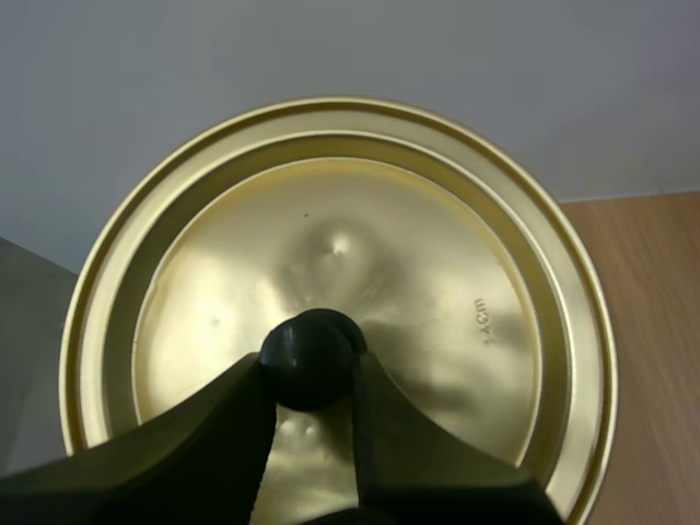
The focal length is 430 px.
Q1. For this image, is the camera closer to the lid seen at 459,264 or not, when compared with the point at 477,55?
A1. Yes

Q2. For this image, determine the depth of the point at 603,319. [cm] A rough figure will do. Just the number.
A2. 13

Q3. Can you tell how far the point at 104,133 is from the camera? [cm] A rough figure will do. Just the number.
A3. 27

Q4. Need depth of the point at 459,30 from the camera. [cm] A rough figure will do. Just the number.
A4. 22

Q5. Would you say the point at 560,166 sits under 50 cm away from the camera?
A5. Yes

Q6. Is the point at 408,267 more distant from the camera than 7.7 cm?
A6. Yes

